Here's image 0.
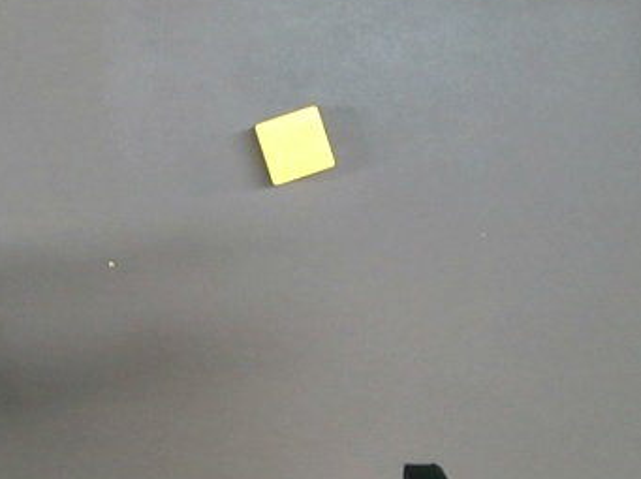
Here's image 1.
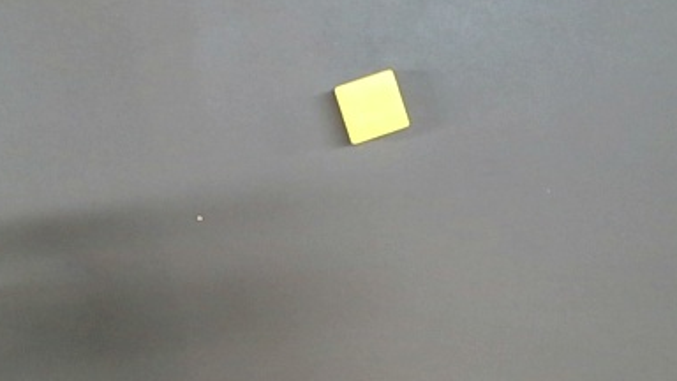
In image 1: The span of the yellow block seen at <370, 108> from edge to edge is 52 millimetres.
